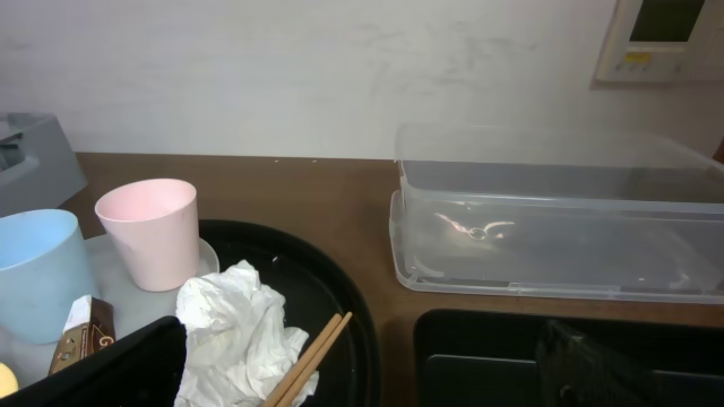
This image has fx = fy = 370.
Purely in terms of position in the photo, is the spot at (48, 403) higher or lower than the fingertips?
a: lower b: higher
a
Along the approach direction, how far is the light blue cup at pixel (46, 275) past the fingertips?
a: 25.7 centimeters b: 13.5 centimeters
b
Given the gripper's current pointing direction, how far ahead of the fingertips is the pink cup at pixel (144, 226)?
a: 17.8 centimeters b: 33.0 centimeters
a
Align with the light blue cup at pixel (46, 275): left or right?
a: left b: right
a
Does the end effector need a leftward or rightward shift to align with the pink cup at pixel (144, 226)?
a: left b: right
a
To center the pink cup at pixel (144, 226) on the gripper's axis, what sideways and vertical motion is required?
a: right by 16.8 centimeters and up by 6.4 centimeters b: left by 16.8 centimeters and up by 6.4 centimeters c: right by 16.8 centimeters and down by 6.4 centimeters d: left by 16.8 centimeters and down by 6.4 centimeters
d
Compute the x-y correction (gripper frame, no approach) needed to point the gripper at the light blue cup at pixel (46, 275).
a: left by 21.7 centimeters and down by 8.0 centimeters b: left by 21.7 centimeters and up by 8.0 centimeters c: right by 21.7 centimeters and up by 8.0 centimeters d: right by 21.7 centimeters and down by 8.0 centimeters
a
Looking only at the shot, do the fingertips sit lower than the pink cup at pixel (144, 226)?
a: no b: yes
b
